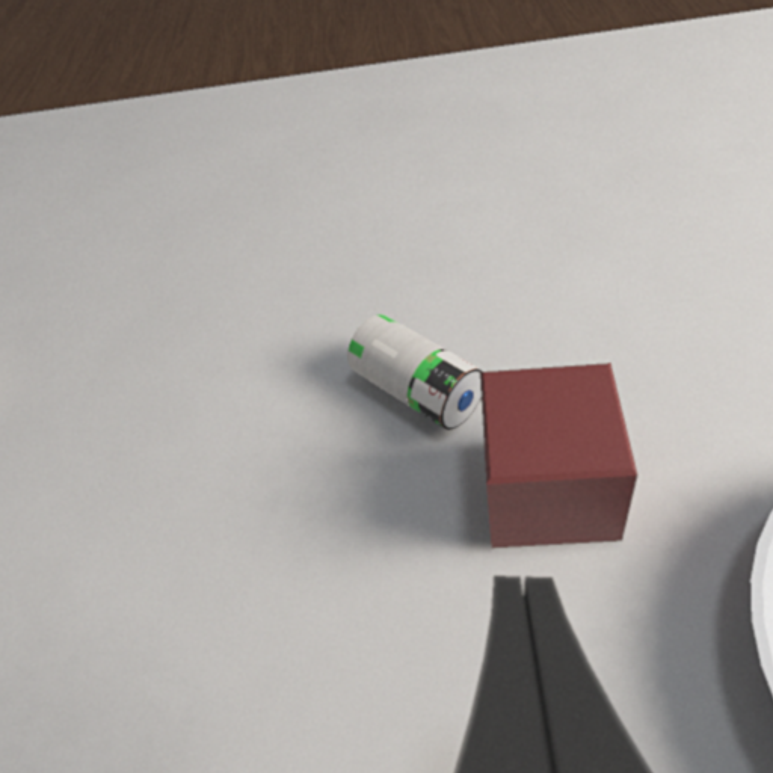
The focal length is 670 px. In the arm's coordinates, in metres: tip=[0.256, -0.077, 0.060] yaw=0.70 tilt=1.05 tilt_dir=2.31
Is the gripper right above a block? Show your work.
Block: pixel (556, 456)
Going straight down, the gripper lands at: (521, 726)
Gap right in the image ~ 0.012 m
Gap up in the image ~ 0.062 m
Image right, in the arm's axes = (cos(yaw), sin(yaw)) = (cos(0.70), sin(0.70)) = (0.765, 0.644)
Image up, in the arm's axes = (-sin(yaw), cos(yaw)) = (-0.644, 0.765)
Move = gap right * image right + gap up * image up = 0.012 * (0.765, 0.644) + 0.062 * (-0.644, 0.765) = (-0.031, 0.055) m
Goal = tip + move = (0.256, -0.077) + (-0.031, 0.055) = (0.225, -0.022) m
Length of the move = sqrt((-0.031)**2 + 0.055**2) = 0.063 m
Lined up (within 0.02 m)? 0.063 >= 0.02, so no
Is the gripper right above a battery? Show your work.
Battery: pixel (415, 370)
Going straight down, the gripper lands at: (521, 726)
Gap right in the image ~ -0.035 m
Gap up in the image ~ 0.113 m
Image right, in the arm's axes = (cos(yaw), sin(yaw)) = (cos(0.70), sin(0.70)) = (0.765, 0.644)
Image up, in the arm's axes = (-sin(yaw), cos(yaw)) = (-0.644, 0.765)
Move = gap right * image right + gap up * image up = -0.035 * (0.765, 0.644) + 0.113 * (-0.644, 0.765) = (-0.100, 0.064) m
Goal = tip + move = (0.256, -0.077) + (-0.100, 0.064) = (0.156, -0.013) m
Length of the move = sqrt((-0.100)**2 + 0.064**2) = 0.119 m
Lined up (within 0.02 m)? 0.119 >= 0.02, so no
